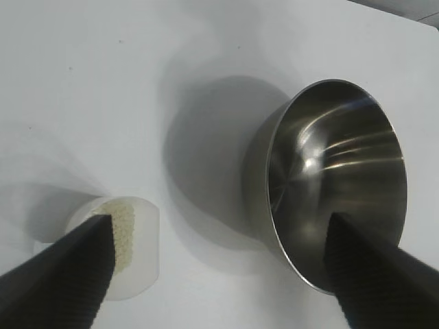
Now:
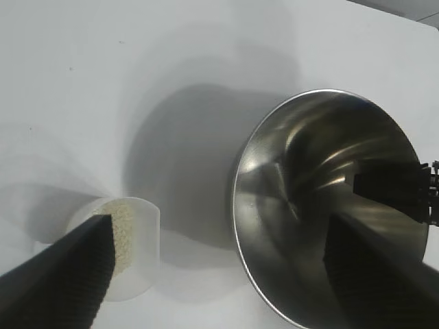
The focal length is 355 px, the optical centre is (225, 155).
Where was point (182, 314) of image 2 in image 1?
[182, 314]
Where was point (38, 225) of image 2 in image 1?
[37, 224]
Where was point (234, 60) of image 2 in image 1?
[234, 59]
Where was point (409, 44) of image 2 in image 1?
[409, 43]
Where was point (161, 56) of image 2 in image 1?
[161, 55]
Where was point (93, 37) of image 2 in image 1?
[93, 36]
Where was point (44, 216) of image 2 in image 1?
[43, 215]
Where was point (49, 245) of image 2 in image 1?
[49, 244]
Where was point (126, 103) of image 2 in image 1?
[126, 102]
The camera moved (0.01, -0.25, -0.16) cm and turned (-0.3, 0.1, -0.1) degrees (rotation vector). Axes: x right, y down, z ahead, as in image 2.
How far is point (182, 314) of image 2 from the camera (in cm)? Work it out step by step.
In image 1: (182, 314)
Lens distortion: small
Without the rotation = (182, 314) rotated by (0.3, -0.1, 0.1) degrees = (181, 312)
Shift in y = 312 - 314 = -2 px, too small to triangulate
Estimated depth: about 36.8 cm
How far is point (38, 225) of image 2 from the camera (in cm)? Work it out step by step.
In image 1: (37, 224)
Lens distortion: small
Without the rotation = (37, 224) rotated by (0.3, -0.1, 0.1) degrees = (36, 222)
Shift in y = 222 - 225 = -3 px, too small to triangulate
Estimated depth: about 30.9 cm
